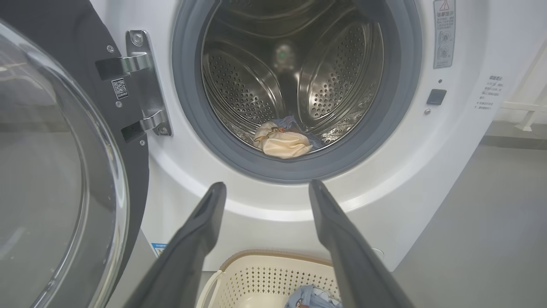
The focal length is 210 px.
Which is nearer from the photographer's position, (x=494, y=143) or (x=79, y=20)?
(x=79, y=20)

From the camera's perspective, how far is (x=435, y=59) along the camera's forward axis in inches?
10.47

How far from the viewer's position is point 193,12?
0.235 m

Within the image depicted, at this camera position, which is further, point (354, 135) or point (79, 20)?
point (354, 135)

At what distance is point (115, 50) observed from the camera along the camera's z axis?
0.704 feet

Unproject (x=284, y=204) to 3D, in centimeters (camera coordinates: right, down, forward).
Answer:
(2.4, 10.9, 39.7)

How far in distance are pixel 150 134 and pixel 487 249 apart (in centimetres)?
92.8

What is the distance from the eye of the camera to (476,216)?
0.695 metres

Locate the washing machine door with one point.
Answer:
(51, 171)

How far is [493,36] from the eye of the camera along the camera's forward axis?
9.20 inches

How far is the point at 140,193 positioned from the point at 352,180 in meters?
0.327

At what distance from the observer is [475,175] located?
2.930 feet

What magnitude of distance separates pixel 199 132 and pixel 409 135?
32.5cm

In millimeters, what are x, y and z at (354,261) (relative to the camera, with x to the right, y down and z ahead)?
(24, 34, 61)

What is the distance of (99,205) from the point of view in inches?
7.34

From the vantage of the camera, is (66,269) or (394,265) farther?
(394,265)

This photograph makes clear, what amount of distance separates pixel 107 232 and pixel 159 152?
0.166 meters

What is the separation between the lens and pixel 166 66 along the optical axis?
0.268m
